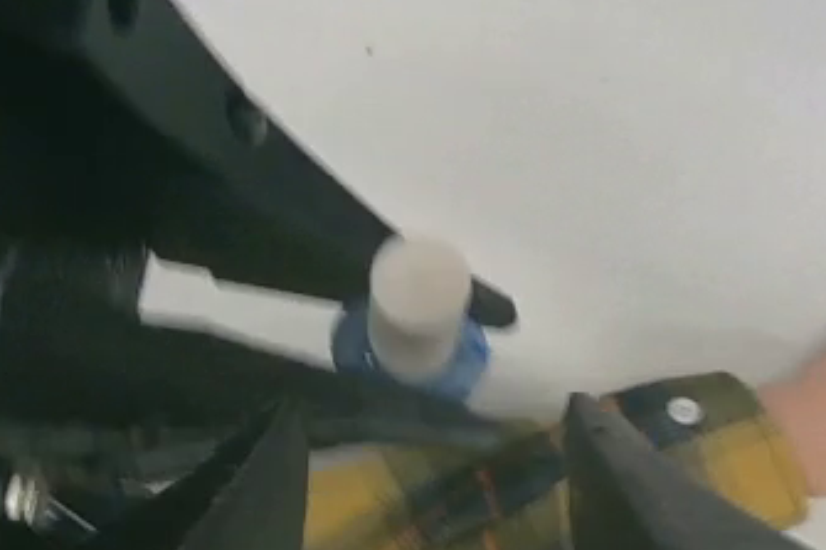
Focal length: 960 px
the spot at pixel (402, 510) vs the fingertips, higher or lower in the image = lower
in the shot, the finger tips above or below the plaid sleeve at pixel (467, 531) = above
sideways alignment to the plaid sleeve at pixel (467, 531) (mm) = 11 right
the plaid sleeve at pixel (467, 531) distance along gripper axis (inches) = 4.4
